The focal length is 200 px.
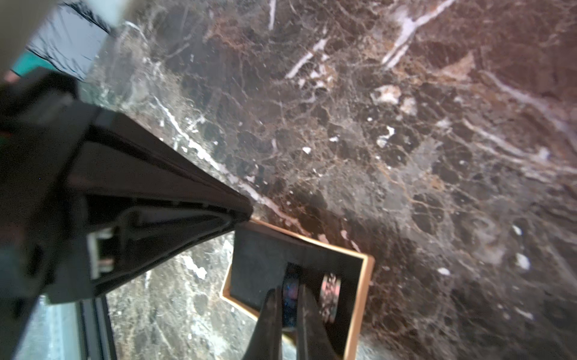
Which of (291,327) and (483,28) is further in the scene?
(483,28)

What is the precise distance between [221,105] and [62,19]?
17.98 inches

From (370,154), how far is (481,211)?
58 millimetres

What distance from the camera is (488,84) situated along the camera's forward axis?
0.104 meters

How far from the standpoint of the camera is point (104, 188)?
2.52 inches

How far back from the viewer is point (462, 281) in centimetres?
9.6

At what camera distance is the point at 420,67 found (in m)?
0.120

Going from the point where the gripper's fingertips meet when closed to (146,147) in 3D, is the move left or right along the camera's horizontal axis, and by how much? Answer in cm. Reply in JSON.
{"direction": "left", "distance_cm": 6.3}

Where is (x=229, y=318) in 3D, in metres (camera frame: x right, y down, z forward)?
(-0.042, 0.094, 0.153)

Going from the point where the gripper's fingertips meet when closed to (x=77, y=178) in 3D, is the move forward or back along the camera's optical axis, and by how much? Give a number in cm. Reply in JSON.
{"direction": "back", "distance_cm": 3.5}

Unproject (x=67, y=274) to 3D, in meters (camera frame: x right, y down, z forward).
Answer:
(-0.081, 0.031, 0.075)

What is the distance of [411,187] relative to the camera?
11.2 centimetres

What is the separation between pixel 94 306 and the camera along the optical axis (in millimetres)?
243

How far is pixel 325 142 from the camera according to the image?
0.140 m

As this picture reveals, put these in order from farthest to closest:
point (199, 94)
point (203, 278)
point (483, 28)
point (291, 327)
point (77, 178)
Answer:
point (199, 94) → point (203, 278) → point (483, 28) → point (291, 327) → point (77, 178)

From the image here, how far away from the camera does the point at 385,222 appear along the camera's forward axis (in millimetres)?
115

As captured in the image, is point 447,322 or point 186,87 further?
point 186,87

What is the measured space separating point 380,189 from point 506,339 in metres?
0.078

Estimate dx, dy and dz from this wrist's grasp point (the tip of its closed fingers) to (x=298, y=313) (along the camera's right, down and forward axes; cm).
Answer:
(0.5, -0.4, -1.6)

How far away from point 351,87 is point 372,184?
0.065 m

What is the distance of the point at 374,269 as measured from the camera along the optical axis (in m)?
0.114

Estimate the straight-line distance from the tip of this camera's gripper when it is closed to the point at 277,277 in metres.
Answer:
0.013

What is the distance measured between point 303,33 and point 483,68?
0.122 m

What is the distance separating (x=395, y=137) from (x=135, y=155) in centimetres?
13.6

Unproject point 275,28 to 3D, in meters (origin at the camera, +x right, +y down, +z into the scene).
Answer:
(-0.009, -0.131, 0.181)

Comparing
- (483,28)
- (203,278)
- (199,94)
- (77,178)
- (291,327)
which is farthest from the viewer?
(199,94)

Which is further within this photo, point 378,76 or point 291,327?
point 378,76
